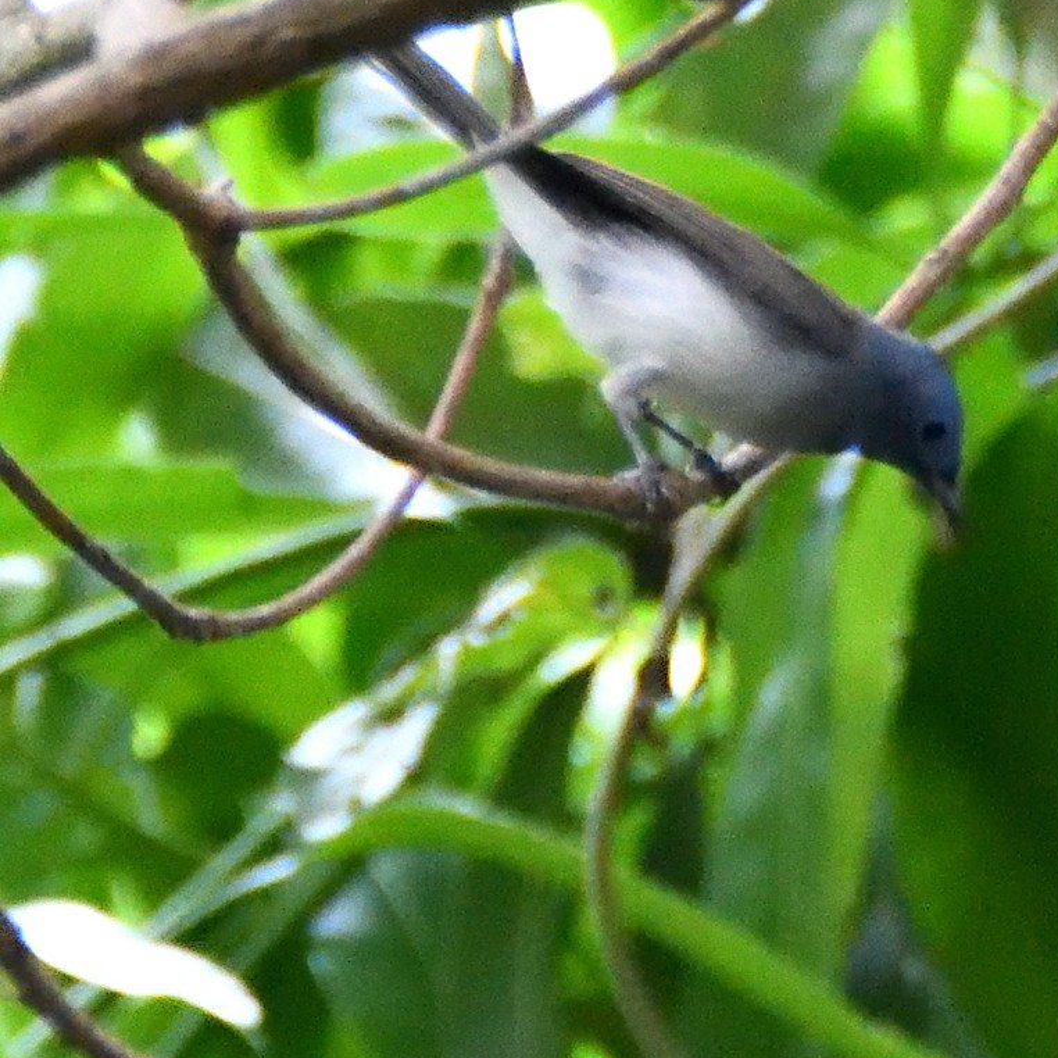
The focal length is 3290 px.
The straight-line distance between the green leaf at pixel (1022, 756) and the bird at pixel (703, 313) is 10.4 cm.
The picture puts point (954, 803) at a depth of 57.8 cm.
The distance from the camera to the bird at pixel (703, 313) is 61.3 cm.
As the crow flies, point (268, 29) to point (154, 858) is 30.6 cm.
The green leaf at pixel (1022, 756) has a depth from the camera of 57.0 cm.
